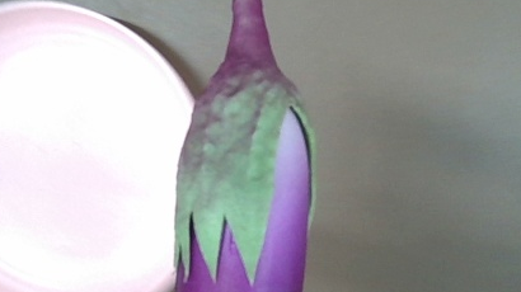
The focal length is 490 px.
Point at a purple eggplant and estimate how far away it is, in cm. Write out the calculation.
Location: (244, 208)
Endpoints: (175, 217), (307, 224)
Apparent size = √((307 - 175)² + (224 - 217)²) = 132 px
Actual size ≈ 3.2 cm
Distance = focal length × actual size / apparent size = 490 × 3.2 / 132 = 11.9 cm
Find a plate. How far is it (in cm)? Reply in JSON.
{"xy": [38, 126], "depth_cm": 30.9}
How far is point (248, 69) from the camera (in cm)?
12.2
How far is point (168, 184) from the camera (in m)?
0.307
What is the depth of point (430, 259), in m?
0.312
